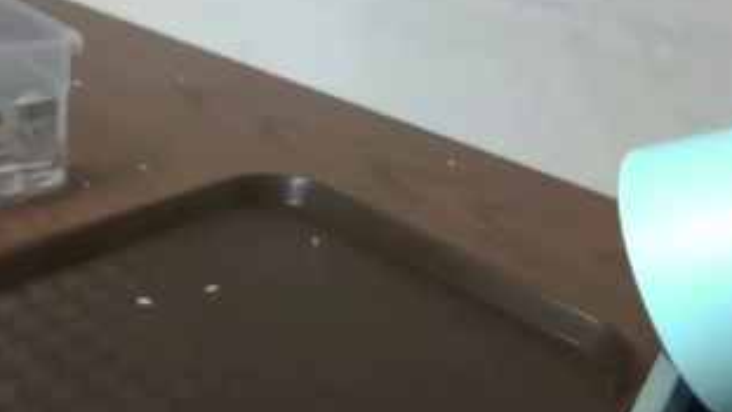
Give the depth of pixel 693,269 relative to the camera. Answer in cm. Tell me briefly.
About 24 centimeters.
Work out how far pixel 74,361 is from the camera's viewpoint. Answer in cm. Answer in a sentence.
It's roughly 37 centimeters from the lens.
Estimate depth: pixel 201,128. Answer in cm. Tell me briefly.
63 centimeters.
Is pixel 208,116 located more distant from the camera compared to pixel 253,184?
Yep.
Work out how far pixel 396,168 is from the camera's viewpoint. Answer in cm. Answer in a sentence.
It's about 61 centimeters away.
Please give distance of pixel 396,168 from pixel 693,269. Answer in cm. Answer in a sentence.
I get 38 centimeters.
